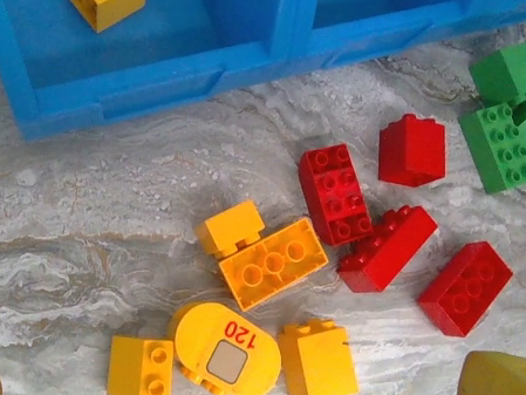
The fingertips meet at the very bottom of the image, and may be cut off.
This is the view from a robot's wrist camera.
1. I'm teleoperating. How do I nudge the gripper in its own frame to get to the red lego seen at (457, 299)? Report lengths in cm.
15.6 centimeters to the right / 11.7 centimeters down / 18.4 centimeters forward
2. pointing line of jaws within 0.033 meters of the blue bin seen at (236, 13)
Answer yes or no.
No
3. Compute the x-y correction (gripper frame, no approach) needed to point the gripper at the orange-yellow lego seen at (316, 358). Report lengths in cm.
5.2 centimeters to the right / 11.9 centimeters down
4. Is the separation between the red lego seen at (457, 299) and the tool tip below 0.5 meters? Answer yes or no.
Yes
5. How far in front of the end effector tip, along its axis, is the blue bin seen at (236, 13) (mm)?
233 millimeters
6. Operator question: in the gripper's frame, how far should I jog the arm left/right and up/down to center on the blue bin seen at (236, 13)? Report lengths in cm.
0.6 centimeters to the right / 5.8 centimeters up
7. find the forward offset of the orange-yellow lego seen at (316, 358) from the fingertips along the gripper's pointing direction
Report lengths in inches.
5.2 inches
